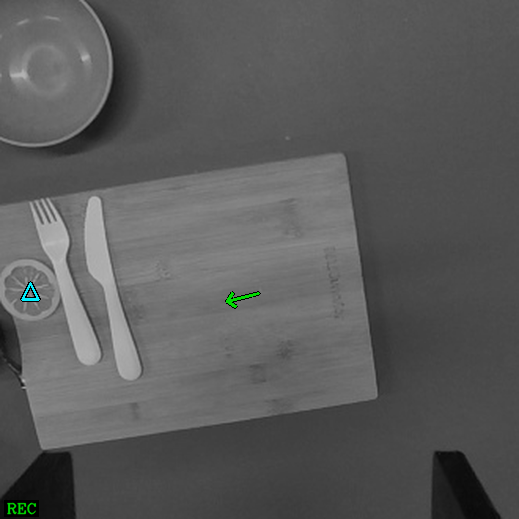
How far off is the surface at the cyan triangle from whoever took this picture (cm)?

About 55.2 cm.

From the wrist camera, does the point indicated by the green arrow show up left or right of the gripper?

Left.

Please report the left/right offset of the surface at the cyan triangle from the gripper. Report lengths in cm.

Left: 22.9 cm.

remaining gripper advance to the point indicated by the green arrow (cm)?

About 39.7 cm.

